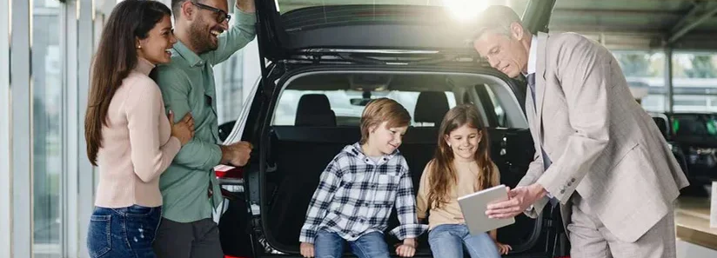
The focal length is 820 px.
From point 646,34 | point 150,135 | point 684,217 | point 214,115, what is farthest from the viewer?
point 646,34

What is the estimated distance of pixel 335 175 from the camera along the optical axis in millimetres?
2737

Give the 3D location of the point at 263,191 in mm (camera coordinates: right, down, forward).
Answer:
(-302, 199, 2605)

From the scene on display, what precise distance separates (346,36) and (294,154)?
788 mm

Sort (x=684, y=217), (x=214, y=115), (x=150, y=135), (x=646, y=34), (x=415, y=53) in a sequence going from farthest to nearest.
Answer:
(x=646, y=34), (x=684, y=217), (x=415, y=53), (x=214, y=115), (x=150, y=135)

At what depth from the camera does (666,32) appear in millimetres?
17003

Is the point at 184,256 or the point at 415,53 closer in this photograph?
the point at 184,256

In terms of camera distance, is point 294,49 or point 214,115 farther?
point 294,49

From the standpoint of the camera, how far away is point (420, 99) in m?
3.93

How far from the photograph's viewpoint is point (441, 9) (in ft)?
9.46

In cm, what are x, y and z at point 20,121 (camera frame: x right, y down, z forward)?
(-173, -4, 425)

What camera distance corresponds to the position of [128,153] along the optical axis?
77.3 inches

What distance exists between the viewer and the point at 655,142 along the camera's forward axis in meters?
2.29

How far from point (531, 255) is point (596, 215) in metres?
0.32

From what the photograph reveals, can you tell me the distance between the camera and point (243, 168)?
260cm

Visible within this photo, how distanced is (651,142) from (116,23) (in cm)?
146

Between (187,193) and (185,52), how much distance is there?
0.38m

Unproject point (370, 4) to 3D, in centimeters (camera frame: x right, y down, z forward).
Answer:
(4, -43, 284)

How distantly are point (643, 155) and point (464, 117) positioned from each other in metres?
0.70

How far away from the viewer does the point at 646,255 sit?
227 cm

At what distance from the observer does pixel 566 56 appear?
7.33ft

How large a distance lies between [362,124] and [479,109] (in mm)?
1430

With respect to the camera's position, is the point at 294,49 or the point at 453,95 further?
the point at 453,95
